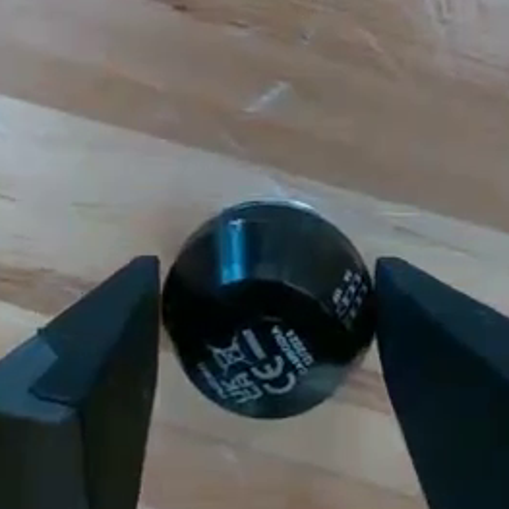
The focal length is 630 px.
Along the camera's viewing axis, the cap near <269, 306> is 0.094m out.
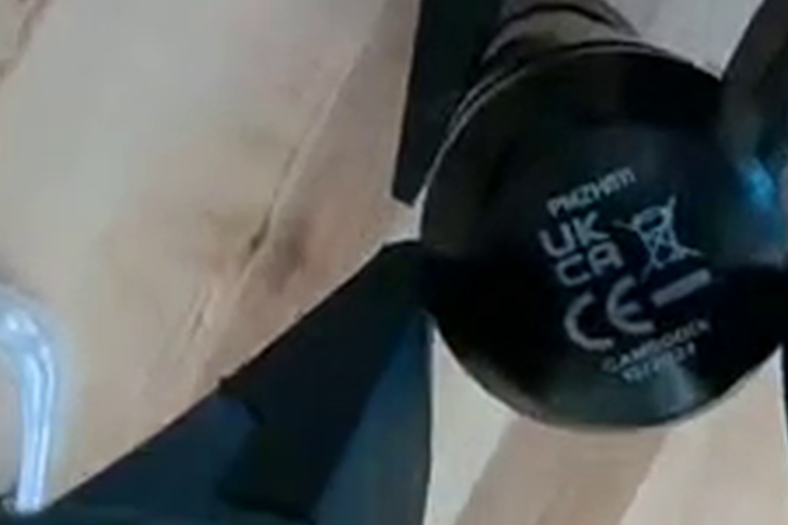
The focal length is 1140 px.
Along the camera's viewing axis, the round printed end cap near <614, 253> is 0.100m out.
